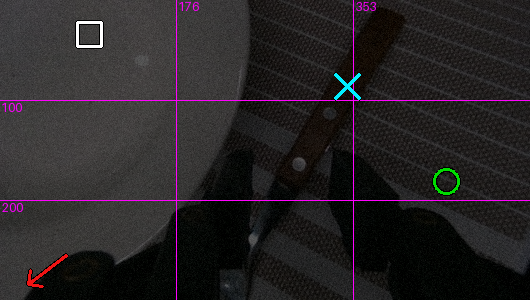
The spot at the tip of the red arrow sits 0.103 m from the camera.
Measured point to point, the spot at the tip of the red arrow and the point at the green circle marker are 0.181 m apart.
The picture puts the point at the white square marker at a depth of 0.150 m.
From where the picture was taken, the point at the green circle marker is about 0.126 m away.
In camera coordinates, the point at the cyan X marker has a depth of 0.128 m.
